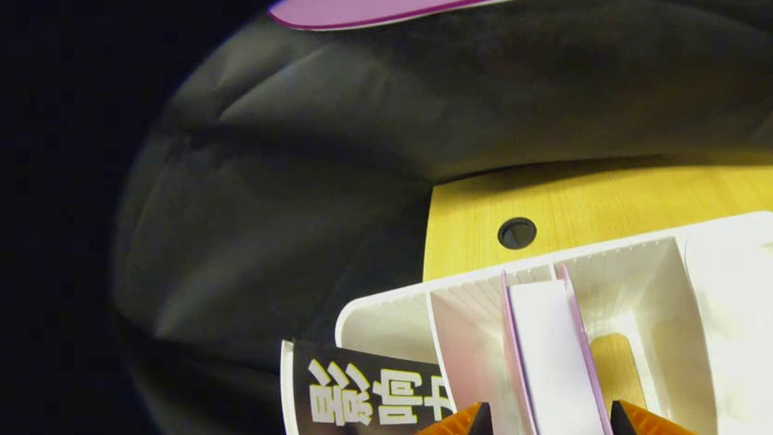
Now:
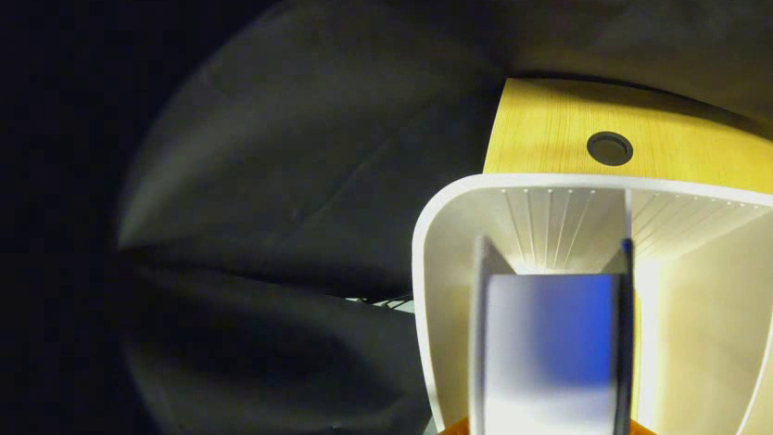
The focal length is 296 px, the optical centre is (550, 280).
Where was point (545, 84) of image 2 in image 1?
[463, 186]
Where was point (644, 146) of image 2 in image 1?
[547, 221]
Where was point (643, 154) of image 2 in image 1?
[546, 229]
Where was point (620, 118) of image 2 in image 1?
[524, 200]
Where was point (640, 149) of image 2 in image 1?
[543, 225]
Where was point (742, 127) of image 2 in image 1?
[644, 166]
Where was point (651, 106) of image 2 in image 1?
[550, 180]
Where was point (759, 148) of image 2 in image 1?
[665, 180]
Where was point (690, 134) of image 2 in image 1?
[590, 194]
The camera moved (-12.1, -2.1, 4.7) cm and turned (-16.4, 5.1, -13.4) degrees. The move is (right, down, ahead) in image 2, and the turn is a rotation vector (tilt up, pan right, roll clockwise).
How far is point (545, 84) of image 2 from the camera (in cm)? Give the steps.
Same point in image 1: (463, 186)
Lens distortion: too large to triangulate
Estimated depth ≈ 32.7 cm
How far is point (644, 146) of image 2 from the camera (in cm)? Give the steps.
Same point in image 1: (547, 221)
Lens distortion: too large to triangulate
Estimated depth ≈ 32.7 cm
